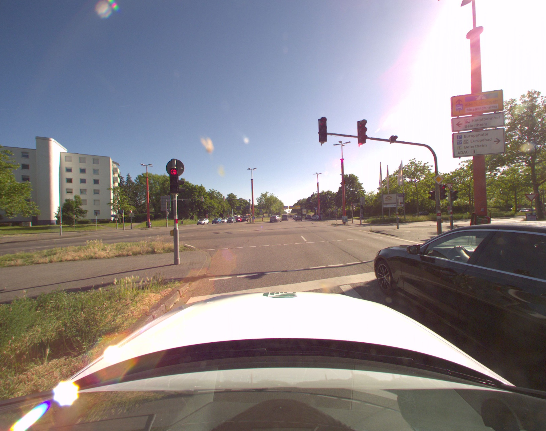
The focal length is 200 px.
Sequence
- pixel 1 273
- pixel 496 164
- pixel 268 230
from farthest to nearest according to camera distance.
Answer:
pixel 496 164 → pixel 268 230 → pixel 1 273

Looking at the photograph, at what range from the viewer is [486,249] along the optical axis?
2.09 meters

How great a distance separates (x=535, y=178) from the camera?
897 inches

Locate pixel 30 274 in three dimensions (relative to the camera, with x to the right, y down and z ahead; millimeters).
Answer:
(-7424, 1777, 6156)

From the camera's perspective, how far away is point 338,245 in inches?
412

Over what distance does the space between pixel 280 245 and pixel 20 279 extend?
8.79 m

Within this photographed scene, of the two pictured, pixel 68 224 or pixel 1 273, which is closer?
pixel 1 273

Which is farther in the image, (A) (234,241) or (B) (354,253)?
(A) (234,241)

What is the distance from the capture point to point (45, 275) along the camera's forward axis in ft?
19.3

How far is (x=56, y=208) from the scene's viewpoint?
163 ft

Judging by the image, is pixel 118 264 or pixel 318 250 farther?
pixel 318 250

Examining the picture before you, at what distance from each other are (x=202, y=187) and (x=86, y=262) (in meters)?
62.3

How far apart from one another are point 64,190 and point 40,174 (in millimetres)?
5966

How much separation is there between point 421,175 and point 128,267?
42.7 meters

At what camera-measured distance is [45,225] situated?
47573 mm

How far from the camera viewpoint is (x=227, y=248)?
9966 millimetres

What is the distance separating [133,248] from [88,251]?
1678mm

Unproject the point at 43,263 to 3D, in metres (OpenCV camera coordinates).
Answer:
(-8.96, 1.86, 7.84)

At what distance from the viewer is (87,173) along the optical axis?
179ft

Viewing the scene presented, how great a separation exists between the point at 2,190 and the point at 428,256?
55791 millimetres

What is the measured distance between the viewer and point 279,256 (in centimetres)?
794

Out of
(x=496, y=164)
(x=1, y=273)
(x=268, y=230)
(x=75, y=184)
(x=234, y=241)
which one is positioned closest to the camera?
(x=1, y=273)

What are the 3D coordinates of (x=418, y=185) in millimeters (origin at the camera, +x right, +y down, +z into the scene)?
(24756, -4932, 35744)
